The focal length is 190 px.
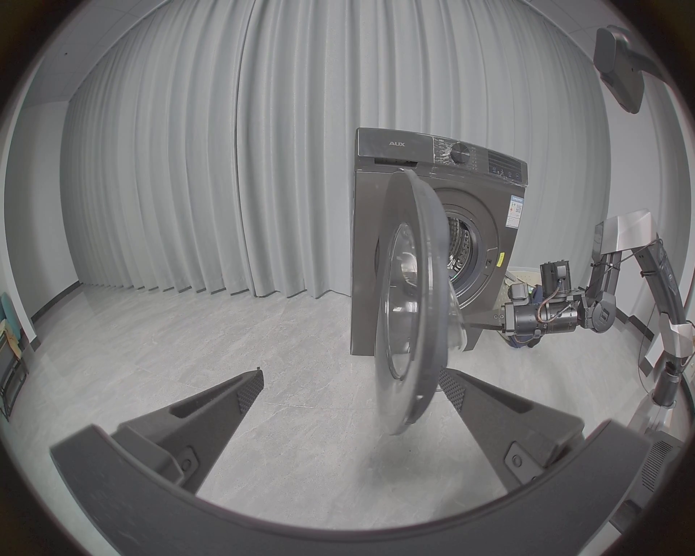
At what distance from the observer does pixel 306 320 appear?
1.024 metres

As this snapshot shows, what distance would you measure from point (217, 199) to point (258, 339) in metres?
0.845

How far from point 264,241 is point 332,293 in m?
0.567

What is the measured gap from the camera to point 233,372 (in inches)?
26.59

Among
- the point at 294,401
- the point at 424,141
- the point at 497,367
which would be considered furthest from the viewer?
the point at 497,367

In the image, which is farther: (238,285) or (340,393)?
(238,285)

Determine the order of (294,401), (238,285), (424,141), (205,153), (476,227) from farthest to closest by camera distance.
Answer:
(238,285), (205,153), (294,401), (476,227), (424,141)

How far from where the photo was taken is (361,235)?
0.558 metres

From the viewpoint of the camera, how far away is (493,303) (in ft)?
2.132

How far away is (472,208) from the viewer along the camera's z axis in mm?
506

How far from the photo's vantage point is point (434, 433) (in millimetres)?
471

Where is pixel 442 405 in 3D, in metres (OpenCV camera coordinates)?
(0.349, 0.468, 0.562)

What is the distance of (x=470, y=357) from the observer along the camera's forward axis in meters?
0.756

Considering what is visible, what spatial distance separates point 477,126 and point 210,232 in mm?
1779

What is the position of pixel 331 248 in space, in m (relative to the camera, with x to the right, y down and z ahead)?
(-0.093, -0.177, 1.139)

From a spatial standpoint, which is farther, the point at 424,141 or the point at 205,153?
the point at 205,153

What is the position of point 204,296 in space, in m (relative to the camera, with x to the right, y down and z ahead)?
(-1.063, 0.139, 1.198)

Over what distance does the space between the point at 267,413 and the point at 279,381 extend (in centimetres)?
14.2

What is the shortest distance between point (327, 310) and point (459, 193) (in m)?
0.897

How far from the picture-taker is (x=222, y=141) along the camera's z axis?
0.803 metres

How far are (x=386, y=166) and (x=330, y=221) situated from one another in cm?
63.6

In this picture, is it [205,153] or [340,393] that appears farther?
[205,153]

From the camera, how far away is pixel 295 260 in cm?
117.4
